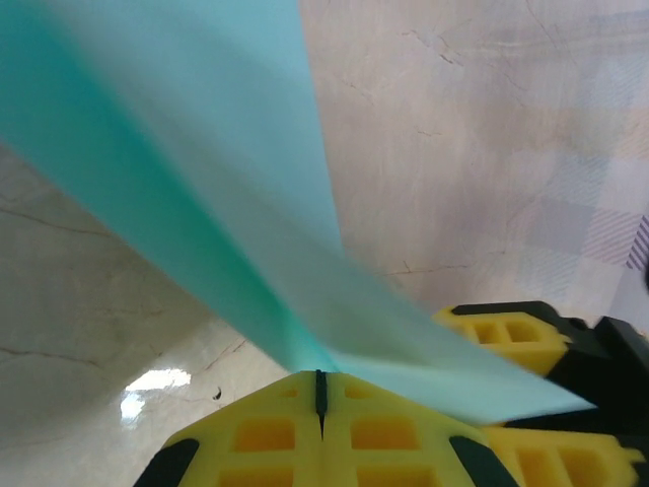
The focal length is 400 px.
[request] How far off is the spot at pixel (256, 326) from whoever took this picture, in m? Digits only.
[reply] 0.110
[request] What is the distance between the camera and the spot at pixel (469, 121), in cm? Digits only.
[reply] 16.4
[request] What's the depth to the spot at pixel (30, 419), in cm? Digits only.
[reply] 7.7
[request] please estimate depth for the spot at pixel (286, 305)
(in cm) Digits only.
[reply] 11.2
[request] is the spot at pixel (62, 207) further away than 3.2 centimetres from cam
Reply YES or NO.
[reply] YES
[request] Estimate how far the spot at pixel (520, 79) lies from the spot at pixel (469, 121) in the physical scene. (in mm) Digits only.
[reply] 50
